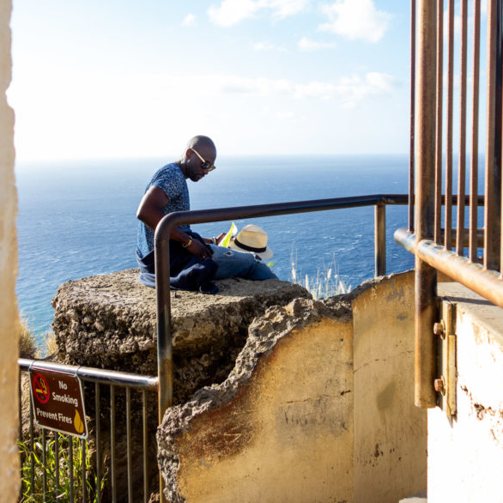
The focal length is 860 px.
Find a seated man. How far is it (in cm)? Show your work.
Location: (184, 240)
Endpoints: (167, 165), (209, 291)
Apparent size = sqrt((209 - 167)^2 + (291 - 165)^2) = 133 px
Real size ≈ 63.8 cm
Depth = focal length * real size / apparent size = 860 * 63.8 / 133 = 412.5 cm
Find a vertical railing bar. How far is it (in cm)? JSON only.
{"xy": [427, 159], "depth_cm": 240.5}
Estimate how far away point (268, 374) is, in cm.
303.4
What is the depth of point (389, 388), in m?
3.18
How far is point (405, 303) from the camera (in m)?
3.20
